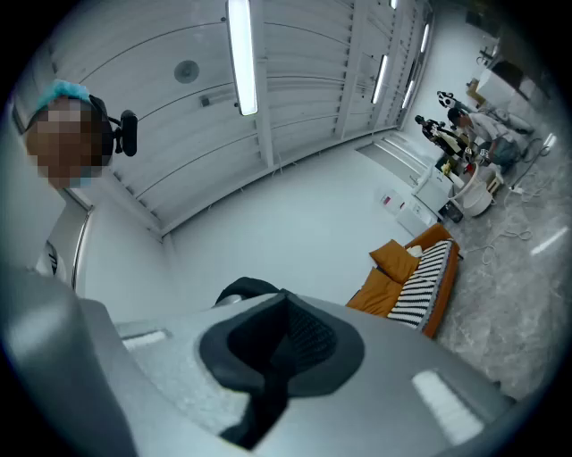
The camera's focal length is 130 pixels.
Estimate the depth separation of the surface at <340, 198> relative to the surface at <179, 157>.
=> around 0.74 meters
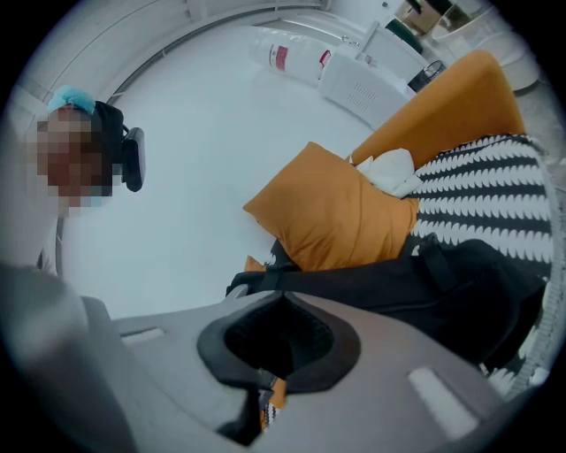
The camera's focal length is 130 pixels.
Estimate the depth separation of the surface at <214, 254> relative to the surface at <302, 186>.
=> around 0.11 meters
